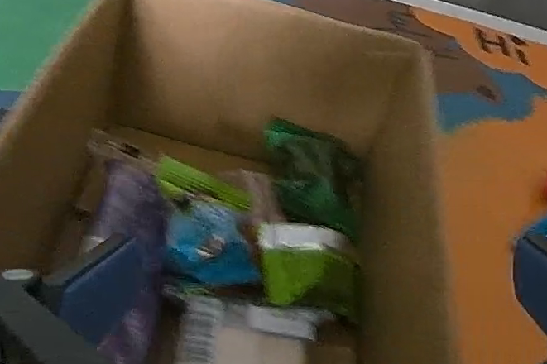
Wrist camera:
Suppose a robot drags the cardboard box at x=191, y=65 a little to the left. Relative to the image, is that toward the centre or away from the centre? away from the centre
Would turning the camera left swing it toward or away from the cardboard box at x=191, y=65? toward
